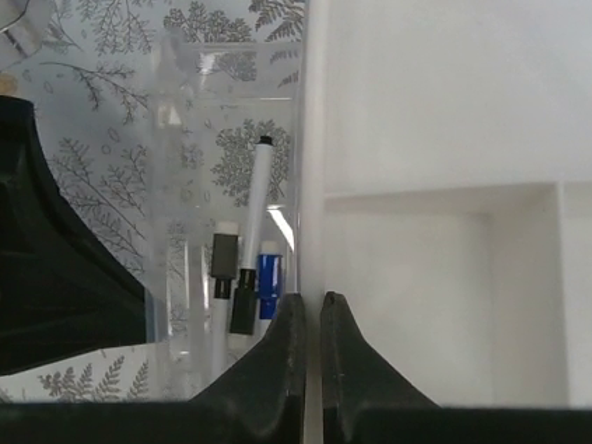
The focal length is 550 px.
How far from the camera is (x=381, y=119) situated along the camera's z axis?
0.604 feet

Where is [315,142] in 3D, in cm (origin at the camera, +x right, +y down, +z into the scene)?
(0.5, -2.1, 14.5)

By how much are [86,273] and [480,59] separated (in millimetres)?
169

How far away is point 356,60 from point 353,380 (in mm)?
130

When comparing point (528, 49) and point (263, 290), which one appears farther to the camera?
point (263, 290)

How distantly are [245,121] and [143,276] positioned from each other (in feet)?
0.412

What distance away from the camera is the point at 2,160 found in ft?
0.597

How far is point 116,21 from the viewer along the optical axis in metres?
0.391

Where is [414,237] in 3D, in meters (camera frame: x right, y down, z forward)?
(0.041, 0.005, 0.186)

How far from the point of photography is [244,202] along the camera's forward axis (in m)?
0.375

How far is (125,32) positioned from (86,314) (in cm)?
23.6

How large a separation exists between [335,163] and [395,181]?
21mm

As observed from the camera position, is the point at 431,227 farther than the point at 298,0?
No

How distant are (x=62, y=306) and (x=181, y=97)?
20.3 cm

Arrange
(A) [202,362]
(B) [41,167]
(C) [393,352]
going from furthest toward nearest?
1. (A) [202,362]
2. (B) [41,167]
3. (C) [393,352]

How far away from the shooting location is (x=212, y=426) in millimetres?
34

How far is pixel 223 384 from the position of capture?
8.5 centimetres

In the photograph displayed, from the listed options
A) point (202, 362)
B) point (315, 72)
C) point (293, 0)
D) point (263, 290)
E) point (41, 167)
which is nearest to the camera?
point (315, 72)

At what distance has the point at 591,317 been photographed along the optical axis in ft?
0.612

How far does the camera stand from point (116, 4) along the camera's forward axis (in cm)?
39.3

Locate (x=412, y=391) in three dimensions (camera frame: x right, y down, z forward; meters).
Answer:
(0.017, 0.025, 0.078)

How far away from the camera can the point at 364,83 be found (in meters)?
0.186

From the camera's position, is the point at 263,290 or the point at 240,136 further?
the point at 240,136
